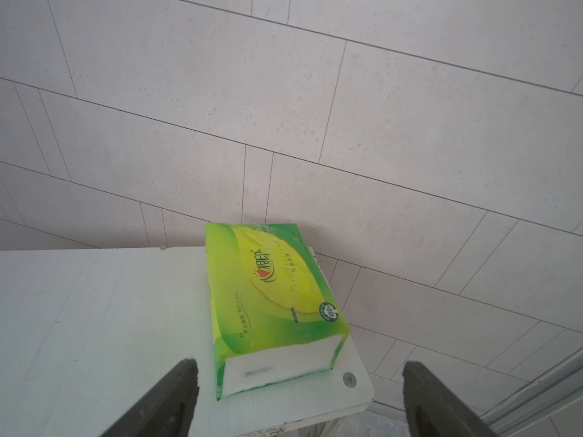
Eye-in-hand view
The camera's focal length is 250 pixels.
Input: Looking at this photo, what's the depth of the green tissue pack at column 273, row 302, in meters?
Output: ~0.183 m
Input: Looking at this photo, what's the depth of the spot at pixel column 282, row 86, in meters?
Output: ~0.280 m
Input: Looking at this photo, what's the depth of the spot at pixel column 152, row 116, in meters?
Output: ~0.331 m
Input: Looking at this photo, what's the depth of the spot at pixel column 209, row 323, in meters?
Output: ~0.233 m
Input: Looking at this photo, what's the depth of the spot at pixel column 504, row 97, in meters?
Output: ~0.240 m
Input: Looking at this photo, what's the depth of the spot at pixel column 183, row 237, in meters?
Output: ~0.423 m
